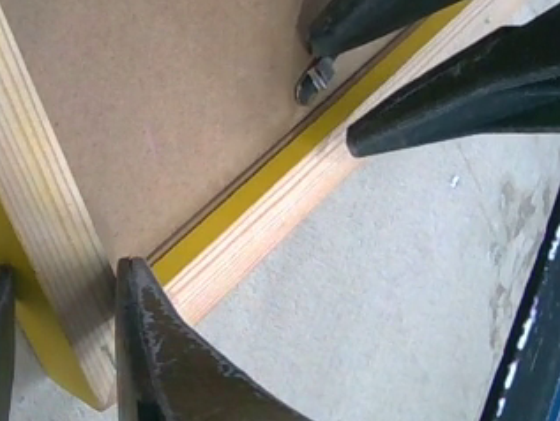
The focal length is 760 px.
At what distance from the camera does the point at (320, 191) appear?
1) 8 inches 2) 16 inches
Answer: 1
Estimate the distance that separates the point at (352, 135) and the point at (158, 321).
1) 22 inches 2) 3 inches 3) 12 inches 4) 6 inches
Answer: 2
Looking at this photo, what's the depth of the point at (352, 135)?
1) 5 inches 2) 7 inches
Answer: 2
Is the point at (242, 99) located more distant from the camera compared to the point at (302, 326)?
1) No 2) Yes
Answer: 1
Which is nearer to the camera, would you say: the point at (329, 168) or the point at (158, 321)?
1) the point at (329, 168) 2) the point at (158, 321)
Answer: 2
